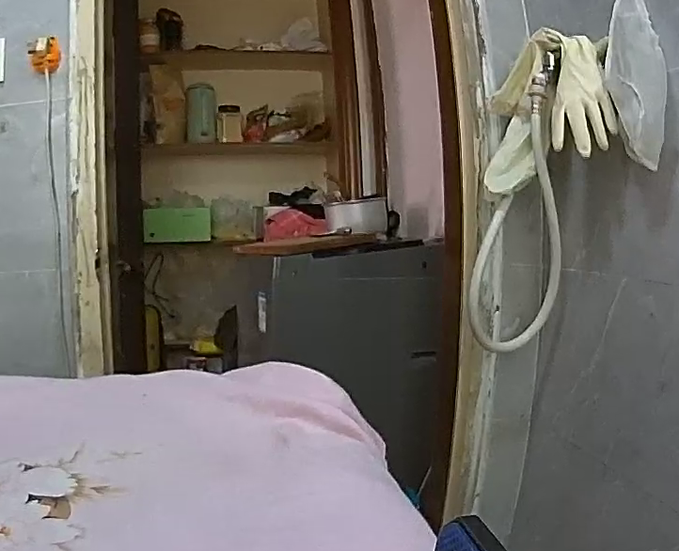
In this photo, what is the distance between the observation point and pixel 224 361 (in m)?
2.00

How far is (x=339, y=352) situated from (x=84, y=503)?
1.08 meters

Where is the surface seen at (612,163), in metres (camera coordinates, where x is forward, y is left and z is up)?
(0.850, -0.449, 0.187)

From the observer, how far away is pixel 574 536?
0.90 metres

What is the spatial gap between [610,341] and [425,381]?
67.0 centimetres

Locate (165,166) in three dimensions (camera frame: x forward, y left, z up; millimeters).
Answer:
(2204, 671, 442)

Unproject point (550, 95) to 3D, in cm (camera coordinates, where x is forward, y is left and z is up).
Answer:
(89.8, -36.7, 30.3)

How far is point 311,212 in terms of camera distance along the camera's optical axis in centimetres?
213.6

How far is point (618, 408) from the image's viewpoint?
2.742ft

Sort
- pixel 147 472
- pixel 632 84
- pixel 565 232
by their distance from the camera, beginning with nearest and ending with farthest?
pixel 147 472 < pixel 632 84 < pixel 565 232

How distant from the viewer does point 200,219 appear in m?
2.09

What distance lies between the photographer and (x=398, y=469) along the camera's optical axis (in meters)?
1.46

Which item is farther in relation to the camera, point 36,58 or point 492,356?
point 492,356

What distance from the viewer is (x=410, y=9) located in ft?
5.67

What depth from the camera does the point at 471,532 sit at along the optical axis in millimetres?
100

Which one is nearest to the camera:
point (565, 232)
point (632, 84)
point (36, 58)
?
point (632, 84)

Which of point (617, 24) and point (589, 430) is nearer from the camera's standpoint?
point (617, 24)

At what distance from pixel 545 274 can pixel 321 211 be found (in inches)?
46.89

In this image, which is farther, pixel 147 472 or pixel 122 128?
pixel 122 128

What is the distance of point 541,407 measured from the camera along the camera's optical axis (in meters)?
1.06

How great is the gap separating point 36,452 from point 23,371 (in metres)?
0.57

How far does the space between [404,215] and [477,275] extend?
104.6cm

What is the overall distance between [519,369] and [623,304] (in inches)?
11.78
